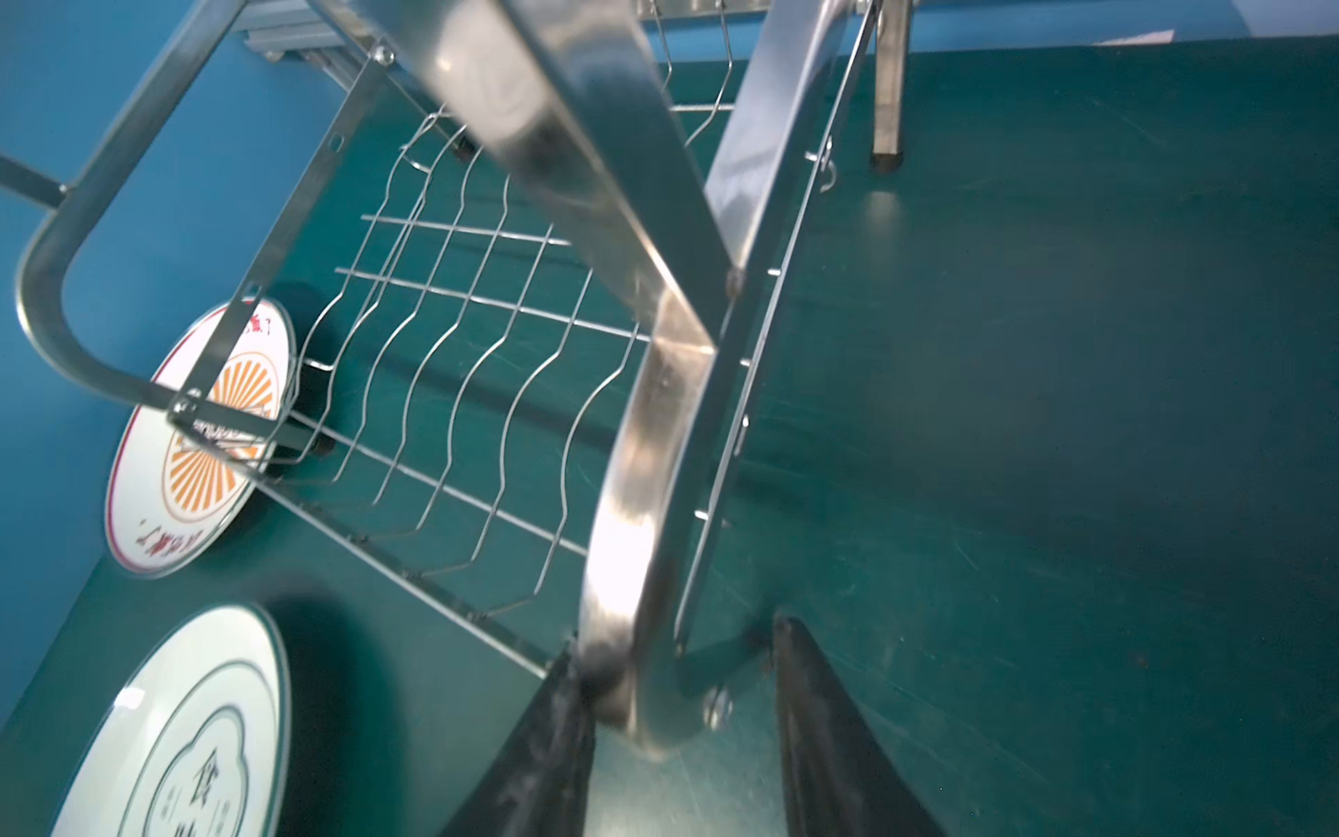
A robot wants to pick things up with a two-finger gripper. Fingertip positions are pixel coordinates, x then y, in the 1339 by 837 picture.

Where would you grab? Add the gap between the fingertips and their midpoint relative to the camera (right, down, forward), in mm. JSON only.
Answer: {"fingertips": [[732, 368], [787, 379]], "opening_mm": 27, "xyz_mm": [41, -4, 219]}

